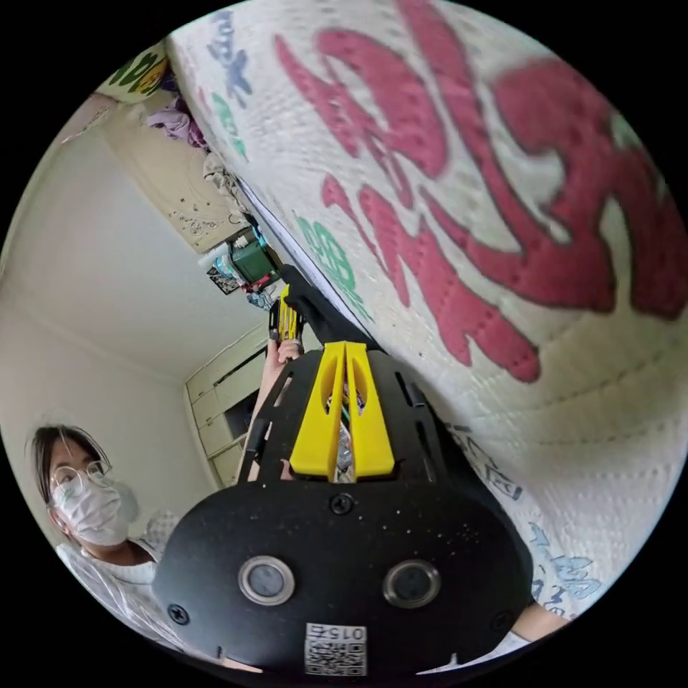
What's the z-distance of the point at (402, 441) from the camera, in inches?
3
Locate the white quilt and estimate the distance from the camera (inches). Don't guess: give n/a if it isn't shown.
(502, 215), 1 inch
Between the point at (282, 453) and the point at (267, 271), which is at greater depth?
point at (267, 271)
